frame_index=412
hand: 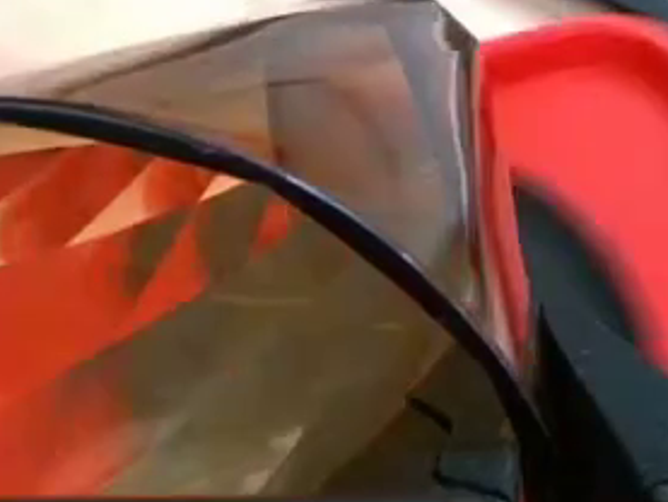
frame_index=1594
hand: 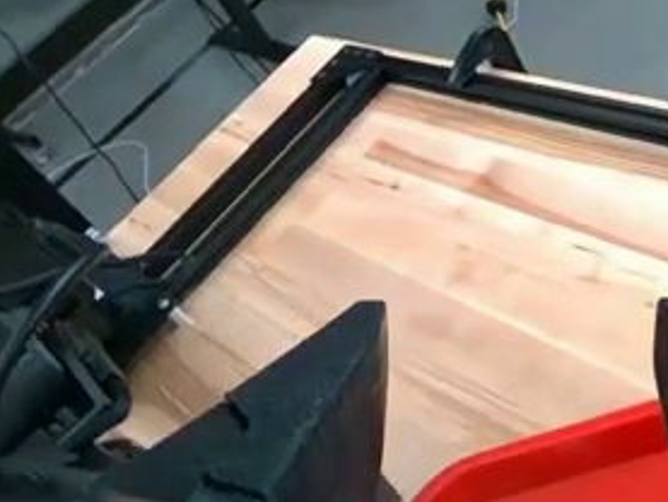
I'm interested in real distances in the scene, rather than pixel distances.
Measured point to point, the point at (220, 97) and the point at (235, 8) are 33 cm apart.
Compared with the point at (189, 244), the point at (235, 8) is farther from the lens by 207 cm.
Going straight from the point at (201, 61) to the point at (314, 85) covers 237 cm.
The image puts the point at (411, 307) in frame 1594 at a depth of 60 cm.
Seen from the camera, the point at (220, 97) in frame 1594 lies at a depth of 283 cm.
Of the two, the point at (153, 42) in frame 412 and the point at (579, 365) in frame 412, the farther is the point at (153, 42) in frame 412.
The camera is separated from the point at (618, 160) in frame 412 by 42 cm.
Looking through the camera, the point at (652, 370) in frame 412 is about 8 cm away.
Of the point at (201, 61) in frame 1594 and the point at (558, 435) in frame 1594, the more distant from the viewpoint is the point at (201, 61) in frame 1594.
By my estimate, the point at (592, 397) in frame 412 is 7 cm from the camera.
